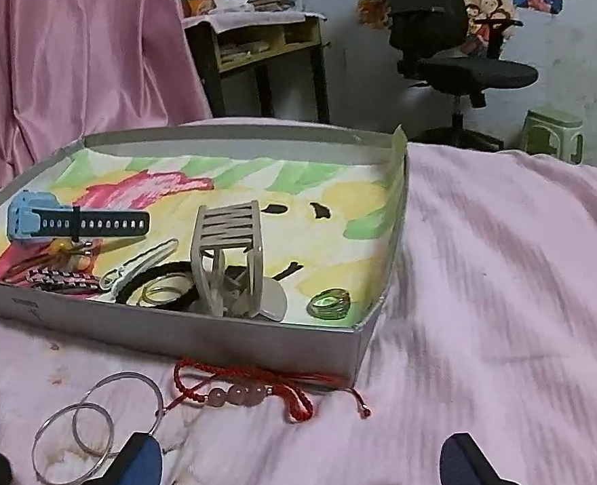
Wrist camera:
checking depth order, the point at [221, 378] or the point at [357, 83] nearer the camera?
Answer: The point at [221, 378]
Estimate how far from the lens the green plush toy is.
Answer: No green plush toy visible
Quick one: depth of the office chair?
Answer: 1464 millimeters
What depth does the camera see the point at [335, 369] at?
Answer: 162 millimeters
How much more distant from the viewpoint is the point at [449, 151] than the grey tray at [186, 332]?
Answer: 293 millimeters
